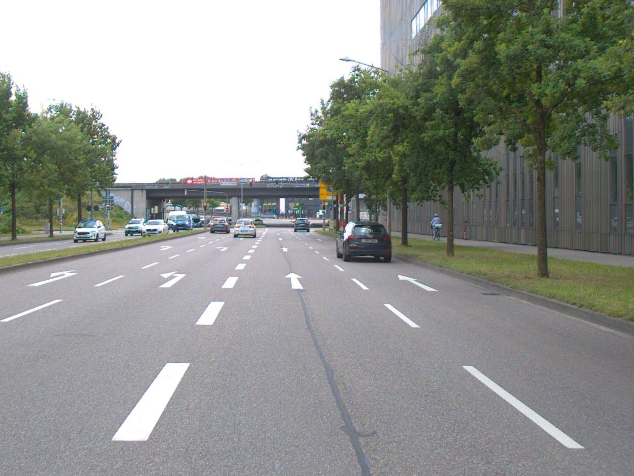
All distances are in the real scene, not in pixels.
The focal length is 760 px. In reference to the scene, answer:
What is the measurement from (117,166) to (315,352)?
234ft

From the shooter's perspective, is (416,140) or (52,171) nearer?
(416,140)

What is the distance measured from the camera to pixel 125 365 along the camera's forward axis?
7.83 m

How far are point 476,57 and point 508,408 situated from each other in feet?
50.5

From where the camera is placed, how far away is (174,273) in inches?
816

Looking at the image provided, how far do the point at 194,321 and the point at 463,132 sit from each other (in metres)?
18.0

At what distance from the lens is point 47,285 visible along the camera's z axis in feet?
54.2

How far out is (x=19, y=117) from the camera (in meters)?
45.5

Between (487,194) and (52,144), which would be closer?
(487,194)

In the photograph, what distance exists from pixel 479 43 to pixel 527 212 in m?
21.6

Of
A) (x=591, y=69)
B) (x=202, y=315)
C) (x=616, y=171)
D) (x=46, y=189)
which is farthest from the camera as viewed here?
(x=46, y=189)

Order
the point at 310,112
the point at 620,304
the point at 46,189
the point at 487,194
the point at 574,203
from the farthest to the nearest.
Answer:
the point at 310,112 > the point at 46,189 > the point at 487,194 > the point at 574,203 > the point at 620,304

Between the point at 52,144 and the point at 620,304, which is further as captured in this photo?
the point at 52,144

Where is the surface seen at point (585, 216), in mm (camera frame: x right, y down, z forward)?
(11491, -890, 33119)

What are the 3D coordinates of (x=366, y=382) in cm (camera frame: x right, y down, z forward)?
(47, 131, 739)

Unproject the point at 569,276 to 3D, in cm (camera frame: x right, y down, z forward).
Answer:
(609, 88, 1873)

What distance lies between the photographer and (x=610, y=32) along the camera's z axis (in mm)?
16628

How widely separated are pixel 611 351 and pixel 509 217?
34675 mm

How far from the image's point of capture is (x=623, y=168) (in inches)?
1158

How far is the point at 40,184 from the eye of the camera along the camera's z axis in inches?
2384

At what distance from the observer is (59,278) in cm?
1875

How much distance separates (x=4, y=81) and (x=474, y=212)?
31562 mm

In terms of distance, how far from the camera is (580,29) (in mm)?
16801
